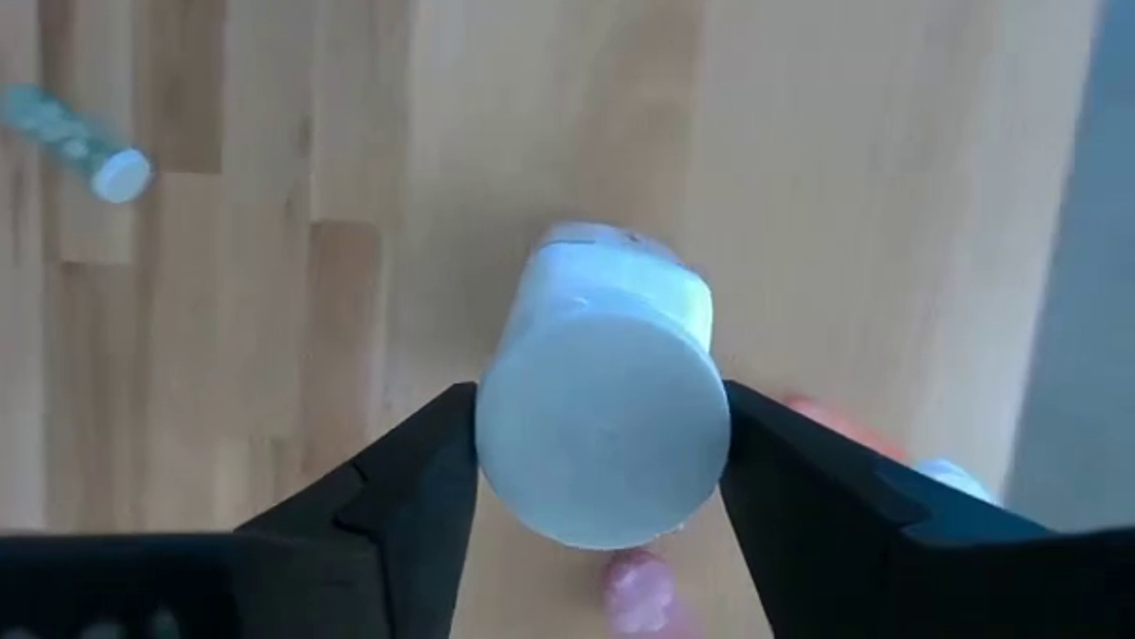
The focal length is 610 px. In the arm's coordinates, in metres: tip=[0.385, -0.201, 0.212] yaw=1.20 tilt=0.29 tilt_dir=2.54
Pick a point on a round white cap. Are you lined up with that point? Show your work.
Round white cap: at (602, 412)
Going straight down, the gripper lands at: (606, 406)
Gap right in the picture: about -0.004 m
Gap up in the picture: about 0.004 m
Picture right, in the arm's axes = (cos(yaw), sin(yaw)) = (cos(1.20), sin(1.20)) = (0.362, 0.932)
Picture up, in the arm's axes = (-sin(yaw), cos(yaw)) = (-0.932, 0.362)
Move = gap right * picture right + gap up * picture up = -0.004 * (0.362, 0.932) + 0.004 * (-0.932, 0.362) = (-0.005, -0.002) m
Goal = tip + move = (0.385, -0.201) + (-0.005, -0.002) = (0.380, -0.203) m
Distance to move = sqrt((-0.005)^2 + (-0.002)^2) = 0.005 m
Lined up (within 0.02 m)? 0.005 < 0.02, so yes
